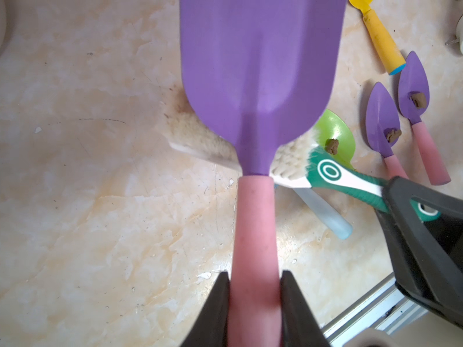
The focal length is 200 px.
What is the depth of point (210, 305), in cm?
6.4
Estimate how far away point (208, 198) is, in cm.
25.8
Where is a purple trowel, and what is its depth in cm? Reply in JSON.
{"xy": [413, 93], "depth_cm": 34.1}
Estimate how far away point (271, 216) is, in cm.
8.4
